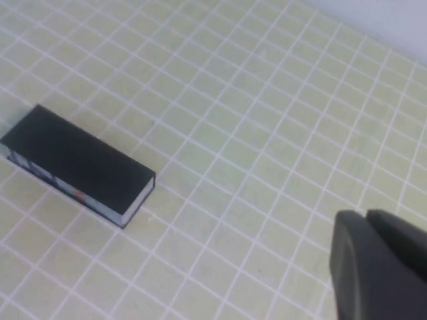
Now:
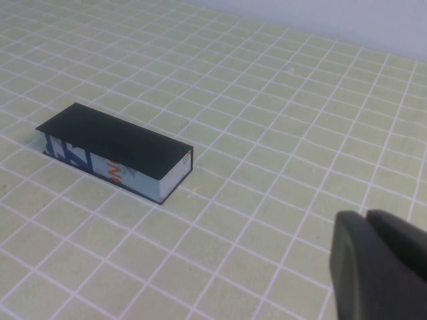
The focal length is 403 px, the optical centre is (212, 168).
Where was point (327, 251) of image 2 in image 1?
[265, 285]
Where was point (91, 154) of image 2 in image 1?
[56, 177]
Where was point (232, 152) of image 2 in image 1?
[194, 166]
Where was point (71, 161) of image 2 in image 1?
[36, 173]
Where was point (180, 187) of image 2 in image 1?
[142, 208]
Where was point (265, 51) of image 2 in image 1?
[240, 21]
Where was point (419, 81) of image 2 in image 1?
[387, 78]
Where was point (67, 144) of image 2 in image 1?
[32, 162]
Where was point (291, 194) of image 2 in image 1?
[243, 220]
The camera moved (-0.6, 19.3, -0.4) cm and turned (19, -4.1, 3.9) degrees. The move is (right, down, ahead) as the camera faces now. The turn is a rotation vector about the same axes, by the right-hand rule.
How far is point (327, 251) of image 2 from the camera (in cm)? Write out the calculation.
Match in image 1: (265, 285)
Lens distortion: small
Without the rotation = (265, 285) rotated by (-19, 4.1, -3.9) degrees = (321, 449)
Disparity in y = 449 - 251 = 198 px
Pixels from centre = 449 - 168 = 281 px
Depth = (focal length · move down - pixels from centre · move ahead) / disparity = (403 · 19.3 - 281 · (-0.4)) / 198 = (7777.9 - (-112.4)) / 198 = 7890.3 / 198 = 39.9 cm
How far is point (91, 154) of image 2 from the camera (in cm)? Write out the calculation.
Match in image 1: (56, 177)
Lens distortion: small
Without the rotation = (56, 177) rotated by (-19, 4.1, -3.9) degrees = (85, 325)
Disparity in y = 325 - 154 = 171 px
Pixels from centre = 325 - 168 = 157 px
Depth = (focal length · move down - pixels from centre · move ahead) / disparity = (403 · 19.3 - 157 · (-0.4)) / 171 = (7777.9 - (-62.8)) / 171 = 7840.7 / 171 = 45.9 cm
